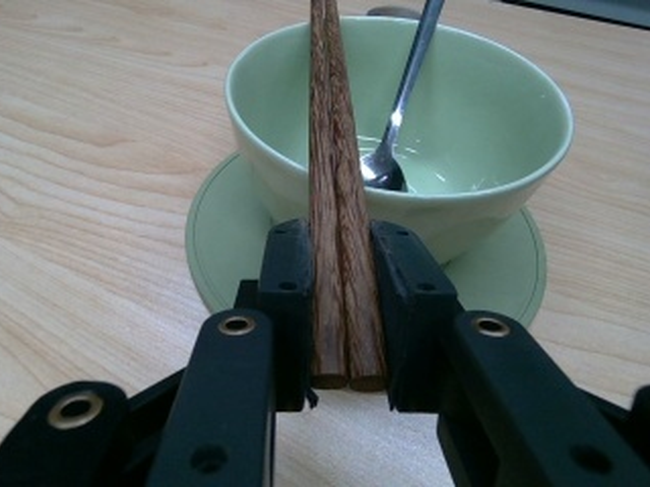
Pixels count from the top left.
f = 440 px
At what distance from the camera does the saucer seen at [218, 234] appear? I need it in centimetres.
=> 19.3 centimetres.
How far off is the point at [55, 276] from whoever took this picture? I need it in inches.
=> 7.0 inches.
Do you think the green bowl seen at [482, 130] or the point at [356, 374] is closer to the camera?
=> The point at [356, 374].
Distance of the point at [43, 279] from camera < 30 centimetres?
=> Yes.
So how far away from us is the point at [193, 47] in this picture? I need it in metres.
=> 0.323 metres.
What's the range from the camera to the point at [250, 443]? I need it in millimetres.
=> 50 millimetres.
